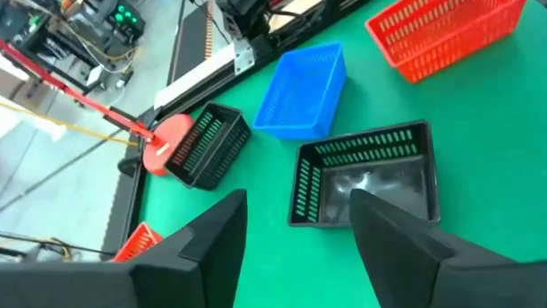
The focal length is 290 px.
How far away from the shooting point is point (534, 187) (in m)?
0.27

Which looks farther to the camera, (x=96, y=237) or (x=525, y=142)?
(x=96, y=237)

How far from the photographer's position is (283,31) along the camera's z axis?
60.6 cm

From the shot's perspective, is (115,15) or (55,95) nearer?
(115,15)

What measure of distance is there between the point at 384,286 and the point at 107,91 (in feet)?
16.19

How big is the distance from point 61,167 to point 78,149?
0.33 m

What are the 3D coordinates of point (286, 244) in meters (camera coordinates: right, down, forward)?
(0.018, 0.119, 0.380)

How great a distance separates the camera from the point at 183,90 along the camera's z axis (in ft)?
2.47

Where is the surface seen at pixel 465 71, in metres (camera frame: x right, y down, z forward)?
(0.239, -0.103, 0.360)

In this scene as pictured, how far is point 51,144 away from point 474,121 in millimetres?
5460

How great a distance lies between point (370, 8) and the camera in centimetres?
51.5

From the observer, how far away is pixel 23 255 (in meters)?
2.56

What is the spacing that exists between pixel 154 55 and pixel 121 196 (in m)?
2.23

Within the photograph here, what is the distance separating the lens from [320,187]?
38.7 cm

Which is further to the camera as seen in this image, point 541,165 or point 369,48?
point 369,48

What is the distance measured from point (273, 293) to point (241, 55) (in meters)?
0.49

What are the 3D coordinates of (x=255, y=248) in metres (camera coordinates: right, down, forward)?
(-0.025, 0.132, 0.405)

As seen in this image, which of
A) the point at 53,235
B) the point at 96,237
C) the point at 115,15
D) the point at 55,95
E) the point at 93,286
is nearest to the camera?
the point at 93,286

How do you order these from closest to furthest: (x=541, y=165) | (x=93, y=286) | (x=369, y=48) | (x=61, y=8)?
(x=93, y=286) < (x=541, y=165) < (x=369, y=48) < (x=61, y=8)

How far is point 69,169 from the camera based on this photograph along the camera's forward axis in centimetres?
346.2

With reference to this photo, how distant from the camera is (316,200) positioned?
37.4cm

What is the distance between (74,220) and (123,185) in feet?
2.41

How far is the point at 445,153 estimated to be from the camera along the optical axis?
1.068 feet
